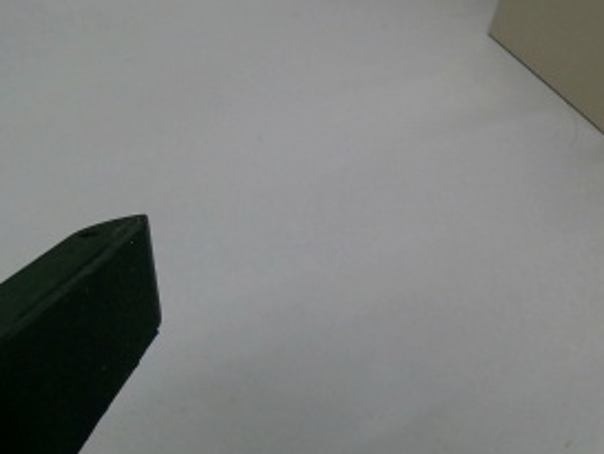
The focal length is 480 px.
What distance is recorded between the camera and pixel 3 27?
0.314 m

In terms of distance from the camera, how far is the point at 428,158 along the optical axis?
0.854 feet

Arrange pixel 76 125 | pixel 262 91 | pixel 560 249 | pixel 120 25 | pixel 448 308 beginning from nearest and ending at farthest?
pixel 448 308 < pixel 560 249 < pixel 76 125 < pixel 262 91 < pixel 120 25

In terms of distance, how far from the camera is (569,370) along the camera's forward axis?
0.184 metres

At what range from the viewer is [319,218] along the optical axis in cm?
23.0

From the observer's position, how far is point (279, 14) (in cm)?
34.9

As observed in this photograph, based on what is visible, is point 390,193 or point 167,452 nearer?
point 167,452

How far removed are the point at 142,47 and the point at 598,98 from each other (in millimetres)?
288

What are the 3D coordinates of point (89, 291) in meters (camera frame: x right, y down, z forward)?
(-0.032, 0.010, 0.076)

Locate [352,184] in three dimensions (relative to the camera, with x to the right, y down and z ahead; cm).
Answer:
(2.7, -2.1, 24.4)

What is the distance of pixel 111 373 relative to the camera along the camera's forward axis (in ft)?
0.272

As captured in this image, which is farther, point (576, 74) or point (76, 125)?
point (576, 74)

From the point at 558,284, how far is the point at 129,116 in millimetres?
234

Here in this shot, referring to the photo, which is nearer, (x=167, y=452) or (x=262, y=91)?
(x=167, y=452)

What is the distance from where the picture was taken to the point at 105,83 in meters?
0.285

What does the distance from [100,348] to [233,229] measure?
0.144m

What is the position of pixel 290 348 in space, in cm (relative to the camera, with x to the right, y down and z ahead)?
(-0.4, 4.7, 18.7)

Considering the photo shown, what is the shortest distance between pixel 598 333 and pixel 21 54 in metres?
0.342

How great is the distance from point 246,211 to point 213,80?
104 mm

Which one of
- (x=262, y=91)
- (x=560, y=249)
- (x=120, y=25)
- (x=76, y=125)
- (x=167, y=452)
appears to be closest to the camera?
(x=167, y=452)

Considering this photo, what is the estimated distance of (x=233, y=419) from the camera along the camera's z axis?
0.170 meters

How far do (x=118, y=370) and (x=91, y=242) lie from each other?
0.022m

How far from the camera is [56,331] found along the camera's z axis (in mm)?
70
